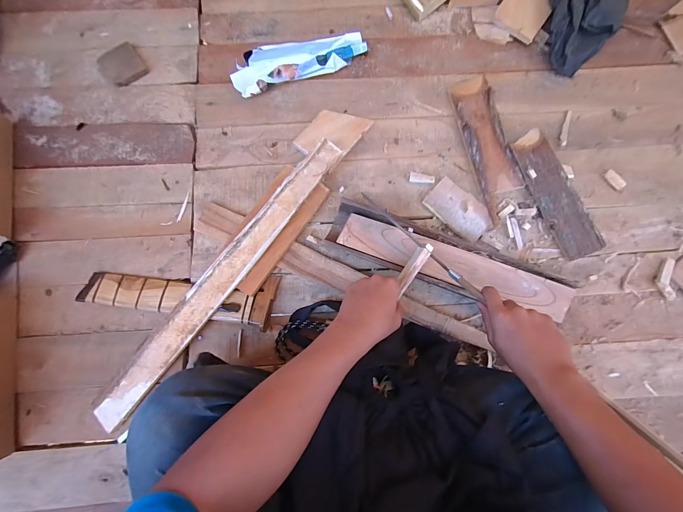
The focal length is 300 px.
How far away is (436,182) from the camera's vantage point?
1.901ft

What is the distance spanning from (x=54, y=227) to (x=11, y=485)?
43.3 centimetres

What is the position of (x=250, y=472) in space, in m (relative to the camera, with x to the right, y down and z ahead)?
(-0.079, 0.189, 0.261)

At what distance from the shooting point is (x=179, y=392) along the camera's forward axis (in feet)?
1.01

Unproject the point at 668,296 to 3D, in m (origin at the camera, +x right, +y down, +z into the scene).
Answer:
(0.590, 0.073, 0.540)

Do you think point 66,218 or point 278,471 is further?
point 66,218

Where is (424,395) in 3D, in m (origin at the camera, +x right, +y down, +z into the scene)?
(0.106, 0.177, 0.381)

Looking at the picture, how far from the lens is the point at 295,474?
31.1cm

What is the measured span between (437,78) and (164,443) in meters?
0.76

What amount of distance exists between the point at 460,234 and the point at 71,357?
0.73m

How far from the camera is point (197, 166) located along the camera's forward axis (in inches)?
23.22

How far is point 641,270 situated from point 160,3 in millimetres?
1119

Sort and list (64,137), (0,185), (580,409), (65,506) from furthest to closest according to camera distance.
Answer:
(64,137) → (0,185) → (65,506) → (580,409)

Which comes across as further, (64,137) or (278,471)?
(64,137)

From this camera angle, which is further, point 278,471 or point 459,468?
point 459,468

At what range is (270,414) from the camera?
0.29 m

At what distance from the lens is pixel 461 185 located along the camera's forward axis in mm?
586

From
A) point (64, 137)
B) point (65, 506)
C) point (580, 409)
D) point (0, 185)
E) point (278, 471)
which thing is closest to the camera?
point (278, 471)

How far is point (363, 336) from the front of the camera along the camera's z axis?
350mm

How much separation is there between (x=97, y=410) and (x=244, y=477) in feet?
1.36

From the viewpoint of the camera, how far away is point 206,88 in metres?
0.61

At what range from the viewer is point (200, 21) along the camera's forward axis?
0.65 meters

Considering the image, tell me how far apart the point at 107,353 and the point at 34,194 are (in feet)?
1.11
